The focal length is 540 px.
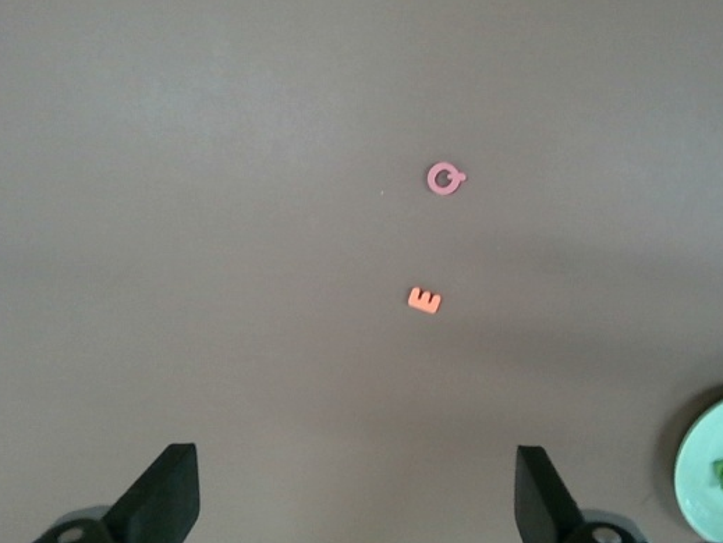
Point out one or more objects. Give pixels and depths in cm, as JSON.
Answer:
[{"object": "green plate", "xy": [704, 481], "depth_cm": 59.4}]

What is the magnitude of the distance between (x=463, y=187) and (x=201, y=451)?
0.424 metres

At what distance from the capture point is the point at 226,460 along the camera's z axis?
0.636 meters

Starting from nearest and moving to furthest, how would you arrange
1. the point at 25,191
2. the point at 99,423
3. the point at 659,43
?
the point at 659,43, the point at 25,191, the point at 99,423

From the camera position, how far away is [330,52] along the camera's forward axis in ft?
1.790

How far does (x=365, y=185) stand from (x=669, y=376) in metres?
0.397

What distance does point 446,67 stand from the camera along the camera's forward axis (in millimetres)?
540

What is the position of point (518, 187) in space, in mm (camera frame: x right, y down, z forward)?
(165, -88, 555)

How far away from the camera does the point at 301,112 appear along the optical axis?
0.558 meters

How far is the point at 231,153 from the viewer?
0.571 meters

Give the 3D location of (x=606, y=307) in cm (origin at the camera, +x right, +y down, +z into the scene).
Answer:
(26.7, 3.9, 57.1)

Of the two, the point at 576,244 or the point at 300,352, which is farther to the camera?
the point at 300,352

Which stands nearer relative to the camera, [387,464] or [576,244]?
[576,244]

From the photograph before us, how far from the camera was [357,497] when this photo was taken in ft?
2.076

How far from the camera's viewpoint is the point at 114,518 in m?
0.118

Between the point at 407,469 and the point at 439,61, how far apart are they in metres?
0.450

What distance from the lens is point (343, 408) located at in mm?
614

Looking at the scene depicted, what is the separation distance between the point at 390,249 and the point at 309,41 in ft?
0.746
